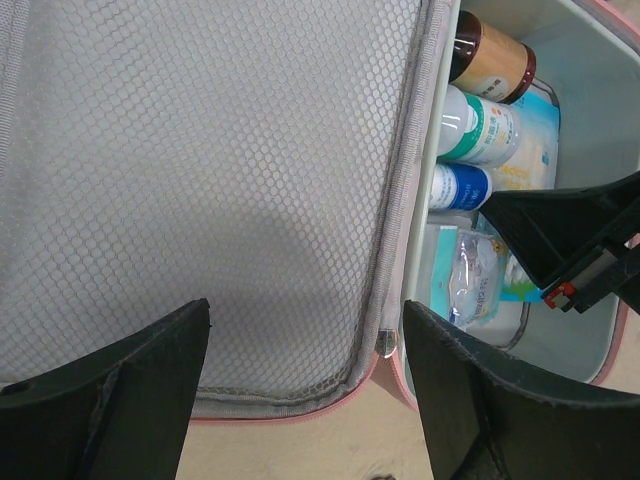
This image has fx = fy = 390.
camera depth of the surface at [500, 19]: 9.7 inches
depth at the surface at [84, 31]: 5.2 inches
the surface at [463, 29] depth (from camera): 9.3 inches
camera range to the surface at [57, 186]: 5.4 inches
